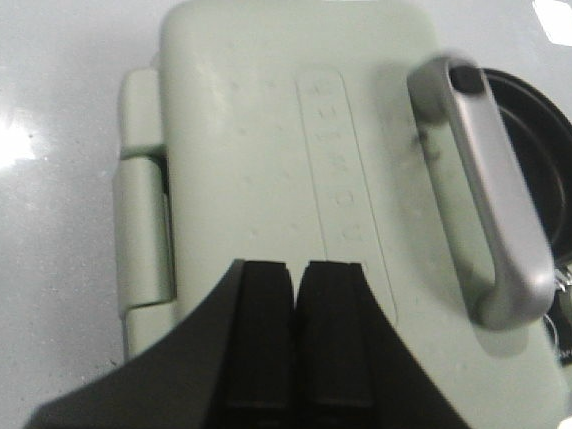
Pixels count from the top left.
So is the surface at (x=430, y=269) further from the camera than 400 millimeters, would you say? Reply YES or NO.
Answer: NO
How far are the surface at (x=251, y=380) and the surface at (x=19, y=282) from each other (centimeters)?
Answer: Best guess: 25.4 centimeters.
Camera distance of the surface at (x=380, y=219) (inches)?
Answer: It's about 9.5 inches away.
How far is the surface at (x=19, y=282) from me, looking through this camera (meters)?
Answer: The camera is 0.287 meters from the surface at (x=19, y=282).
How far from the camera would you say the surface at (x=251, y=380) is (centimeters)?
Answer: 7.9 centimeters or so.
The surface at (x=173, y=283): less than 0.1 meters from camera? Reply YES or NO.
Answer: NO
